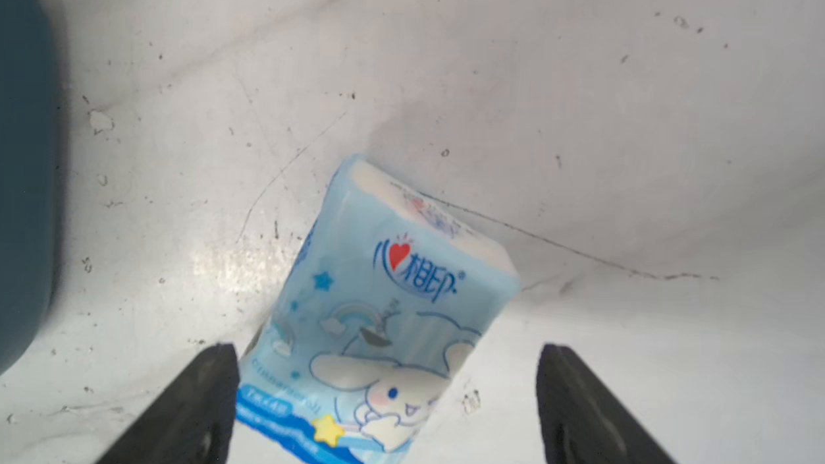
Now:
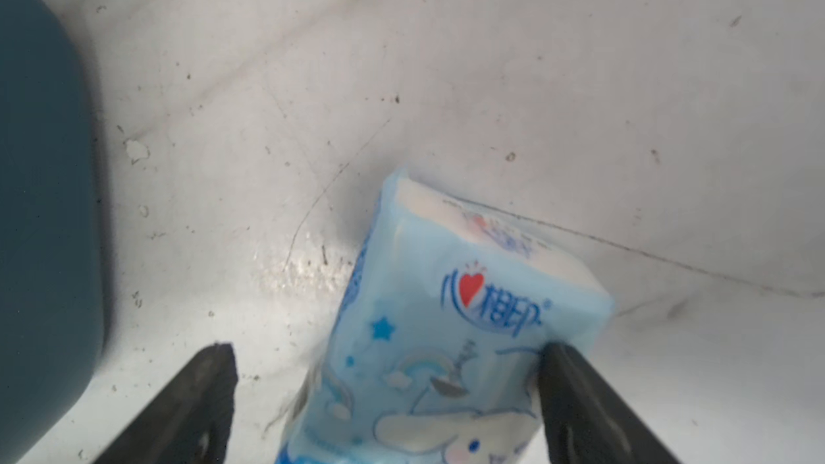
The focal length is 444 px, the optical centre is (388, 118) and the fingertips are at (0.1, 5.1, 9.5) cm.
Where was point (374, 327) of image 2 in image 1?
[317, 279]
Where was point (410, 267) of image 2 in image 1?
[351, 232]
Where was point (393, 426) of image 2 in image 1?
[326, 363]
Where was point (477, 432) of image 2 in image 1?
[395, 380]
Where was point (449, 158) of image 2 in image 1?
[394, 150]
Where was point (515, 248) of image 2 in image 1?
[442, 229]
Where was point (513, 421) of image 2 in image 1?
[427, 376]
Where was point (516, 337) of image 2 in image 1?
[434, 302]
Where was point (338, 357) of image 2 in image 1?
[286, 302]
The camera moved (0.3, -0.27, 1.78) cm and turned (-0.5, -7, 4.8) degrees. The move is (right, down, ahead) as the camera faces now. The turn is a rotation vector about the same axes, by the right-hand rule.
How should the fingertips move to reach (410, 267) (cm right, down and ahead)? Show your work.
Same point in image 1: (351, 232)
Lens distortion: small
Without the rotation = (351, 232) rotated by (0.5, 7, -4.8) degrees = (415, 228)
Parallax in y = 228 - 267 = -39 px
Pixels from centre = 228 - 118 = 110 px
Depth = (focal length × move down - pixels from centre × move ahead) / parallax = (444 × (-0.27) - 110 × 1.78) / (-39) = (-119.88 - 195.8) / (-39) = -315.68 / (-39) = 8.1 cm
Right of the camera ≈ 0.4 cm
Down from the camera ≈ 2.5 cm
Offset = (right, down, depth) - fingertips = (0.4, 2.5, 8.1) - (0.1, 5.1, 9.5) = (0.3, -2.6, -1.4) cm
Between the fingers? no
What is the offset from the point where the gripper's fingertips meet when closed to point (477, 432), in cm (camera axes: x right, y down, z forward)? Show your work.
Same point in image 1: (395, 380)
Lens distortion: small
Without the rotation = (395, 380) rotated by (0.5, 7, -4.8) degrees = (471, 374)
Parallax in y = 374 - 432 = -58 px
Pixels from centre = 374 - 118 = 256 px
Depth = (focal length × move down - pixels from centre × move ahead) / parallax = (444 × (-0.27) - 256 × 1.78) / (-58) = (-119.88 - 455.68) / (-58) = -575.56 / (-58) = 9.9 cm
Right of the camera ≈ 2.0 cm
Down from the camera ≈ 6.5 cm
Offset = (right, down, depth) - fingertips = (2.0, 6.5, 9.9) - (0.1, 5.1, 9.5) = (1.9, 1.4, 0.4) cm
Between the fingers? maybe
